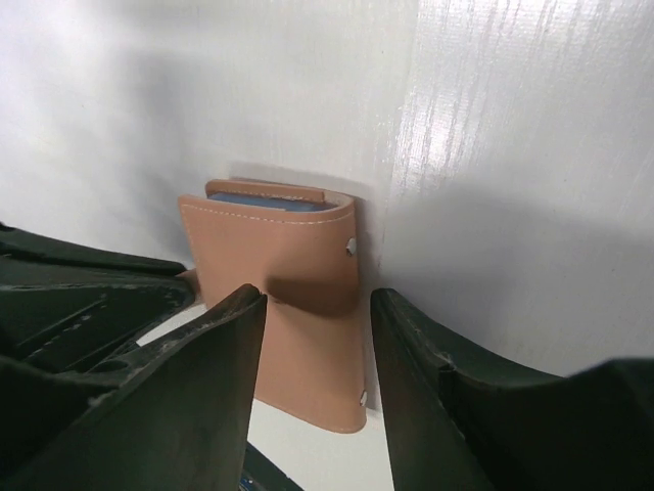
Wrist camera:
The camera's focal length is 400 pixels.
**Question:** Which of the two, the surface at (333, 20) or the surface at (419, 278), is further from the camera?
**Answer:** It's the surface at (419, 278).

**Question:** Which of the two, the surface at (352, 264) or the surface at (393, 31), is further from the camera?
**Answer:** It's the surface at (352, 264).

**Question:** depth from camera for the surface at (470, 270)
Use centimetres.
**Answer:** Maybe 12.4 centimeters.

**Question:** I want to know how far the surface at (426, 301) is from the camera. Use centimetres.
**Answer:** 13.9 centimeters.

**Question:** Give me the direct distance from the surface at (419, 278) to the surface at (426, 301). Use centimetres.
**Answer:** 0.9 centimeters or so.

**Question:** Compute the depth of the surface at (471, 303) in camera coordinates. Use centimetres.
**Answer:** Roughly 12.9 centimeters from the viewpoint.

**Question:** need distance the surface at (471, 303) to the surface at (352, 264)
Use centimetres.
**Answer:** 4.1 centimeters

